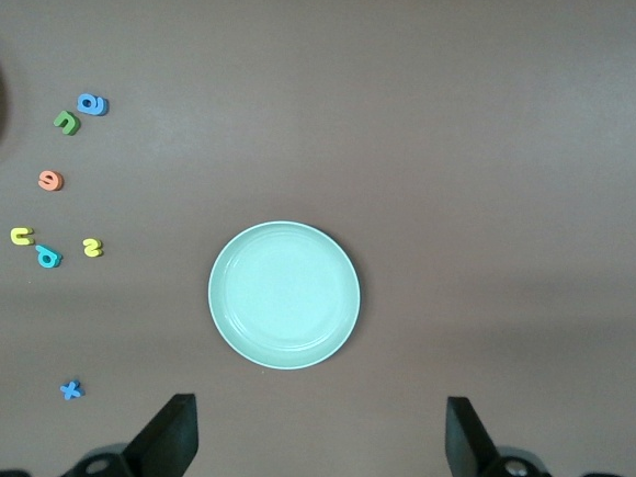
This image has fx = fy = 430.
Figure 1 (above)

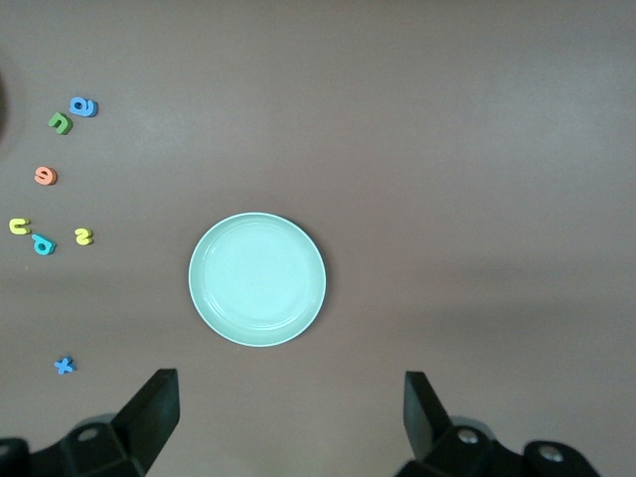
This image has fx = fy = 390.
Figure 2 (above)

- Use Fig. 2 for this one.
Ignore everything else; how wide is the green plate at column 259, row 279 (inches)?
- approximately 7.9in
